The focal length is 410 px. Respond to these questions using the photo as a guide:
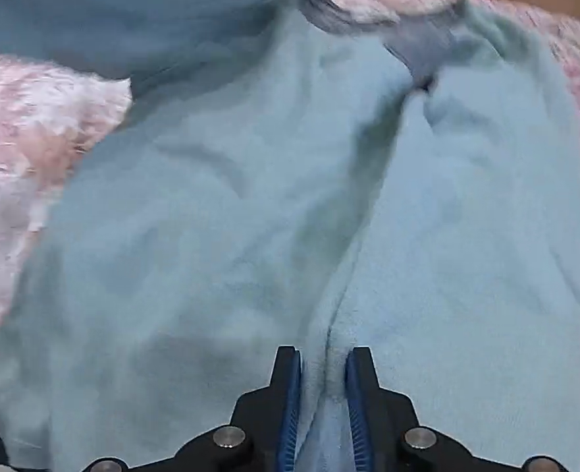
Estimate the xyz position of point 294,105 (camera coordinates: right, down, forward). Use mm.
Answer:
(2, -76, 230)

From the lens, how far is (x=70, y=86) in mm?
375

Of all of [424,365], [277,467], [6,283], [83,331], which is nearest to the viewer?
[277,467]

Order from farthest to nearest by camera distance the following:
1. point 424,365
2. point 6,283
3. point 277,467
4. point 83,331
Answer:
point 6,283 > point 83,331 > point 424,365 > point 277,467

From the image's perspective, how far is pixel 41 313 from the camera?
188 mm

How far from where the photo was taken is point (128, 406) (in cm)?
14.9

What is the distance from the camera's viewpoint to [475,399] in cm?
13.2

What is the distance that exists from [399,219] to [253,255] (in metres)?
0.07

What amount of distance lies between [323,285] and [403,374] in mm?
48

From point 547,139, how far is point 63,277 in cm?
30.1

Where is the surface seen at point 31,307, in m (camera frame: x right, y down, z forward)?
(-0.144, 0.037, 0.192)

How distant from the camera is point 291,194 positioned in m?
0.20

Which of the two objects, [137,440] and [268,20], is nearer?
[137,440]

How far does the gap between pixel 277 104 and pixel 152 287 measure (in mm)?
126

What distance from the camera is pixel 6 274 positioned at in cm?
25.2

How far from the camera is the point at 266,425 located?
8.5 centimetres

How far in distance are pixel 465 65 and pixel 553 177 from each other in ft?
0.34

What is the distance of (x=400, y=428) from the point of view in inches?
3.22

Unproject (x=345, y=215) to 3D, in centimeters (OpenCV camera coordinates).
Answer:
(2.5, -0.9, 18.3)

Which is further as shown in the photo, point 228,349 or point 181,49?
point 181,49

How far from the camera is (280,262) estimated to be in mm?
176

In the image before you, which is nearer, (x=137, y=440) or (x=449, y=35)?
(x=137, y=440)

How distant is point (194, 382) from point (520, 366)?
0.13 m
